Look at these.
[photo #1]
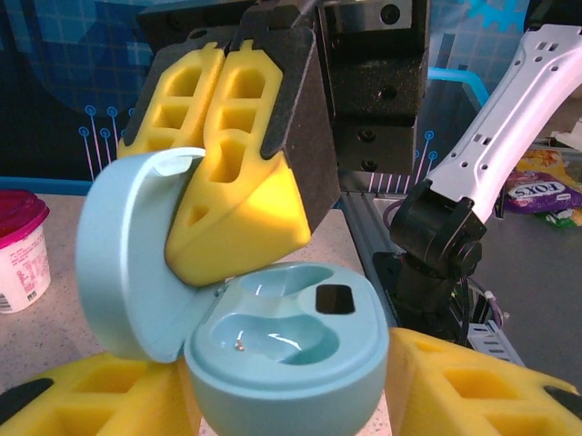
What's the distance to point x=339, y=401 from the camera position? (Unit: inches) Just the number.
2.4
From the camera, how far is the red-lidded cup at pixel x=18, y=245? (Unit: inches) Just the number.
13.6
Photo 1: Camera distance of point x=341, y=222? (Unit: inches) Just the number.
23.6
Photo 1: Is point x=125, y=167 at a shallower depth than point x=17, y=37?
Yep
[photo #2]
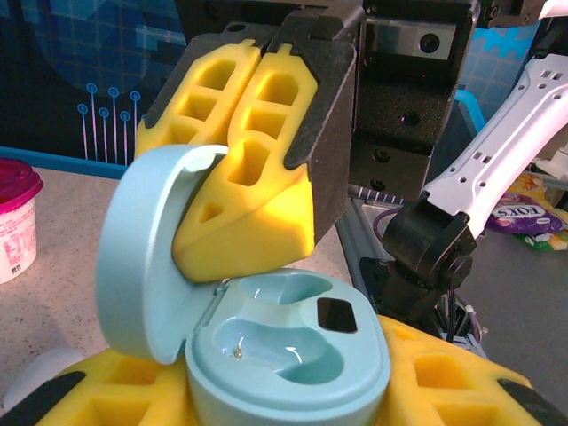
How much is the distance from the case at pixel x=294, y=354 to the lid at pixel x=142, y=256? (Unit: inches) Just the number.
1.5
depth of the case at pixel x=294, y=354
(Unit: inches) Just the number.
2.7
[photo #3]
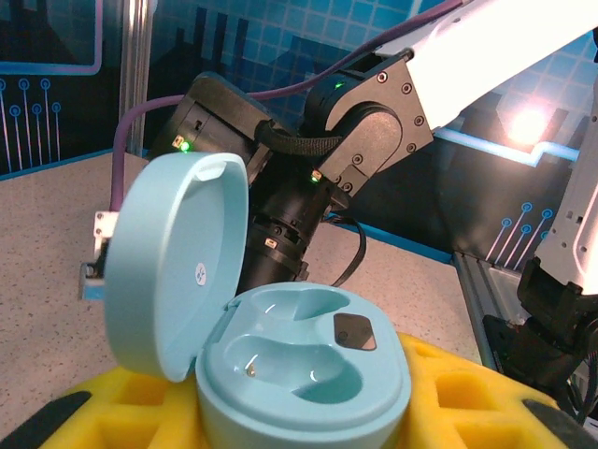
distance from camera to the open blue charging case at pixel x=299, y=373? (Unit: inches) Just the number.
2.6
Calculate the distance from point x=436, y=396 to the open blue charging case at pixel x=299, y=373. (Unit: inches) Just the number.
0.9
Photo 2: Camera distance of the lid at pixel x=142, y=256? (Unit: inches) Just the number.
1.9
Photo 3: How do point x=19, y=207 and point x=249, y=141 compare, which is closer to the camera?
point x=249, y=141
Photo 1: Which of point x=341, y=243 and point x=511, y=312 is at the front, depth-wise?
point x=511, y=312
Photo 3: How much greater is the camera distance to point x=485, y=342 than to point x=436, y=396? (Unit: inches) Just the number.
16.0
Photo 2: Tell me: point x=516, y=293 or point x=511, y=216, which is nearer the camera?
point x=516, y=293
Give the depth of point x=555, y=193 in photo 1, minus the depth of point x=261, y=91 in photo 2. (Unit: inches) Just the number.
22.3
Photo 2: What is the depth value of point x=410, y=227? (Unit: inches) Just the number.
14.2
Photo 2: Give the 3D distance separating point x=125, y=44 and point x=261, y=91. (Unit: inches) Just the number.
23.0
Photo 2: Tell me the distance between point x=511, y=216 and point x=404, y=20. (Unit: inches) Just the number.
27.5
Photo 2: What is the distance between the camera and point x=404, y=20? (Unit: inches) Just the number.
4.2
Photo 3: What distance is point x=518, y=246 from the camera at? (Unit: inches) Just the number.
26.9
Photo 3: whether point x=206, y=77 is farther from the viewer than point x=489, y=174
Nope
